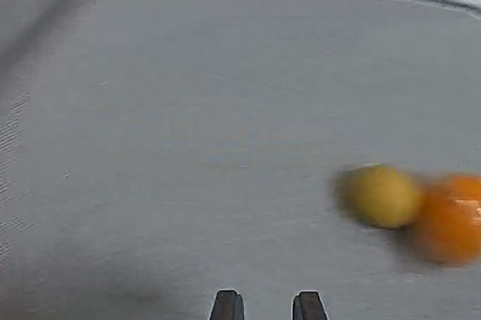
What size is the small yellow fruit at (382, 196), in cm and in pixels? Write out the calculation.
Real span ≈ 3.4 cm
Edges: (344, 183), (419, 209)
Apparent span = √((419 − 344)² + (209 − 183)²) = 79 px
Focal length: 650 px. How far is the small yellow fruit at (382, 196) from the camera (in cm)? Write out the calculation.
Depth = focal length × real span ÷ apparent span = 650 × 3.4 ÷ 79 = 28.0 cm
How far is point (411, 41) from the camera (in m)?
0.347
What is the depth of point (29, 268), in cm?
21.9
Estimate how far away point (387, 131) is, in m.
0.308
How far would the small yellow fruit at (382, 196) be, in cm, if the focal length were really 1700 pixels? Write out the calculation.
Depth = focal length × real span ÷ apparent span = 1700 × 3.4 ÷ 79 = 73.2 cm
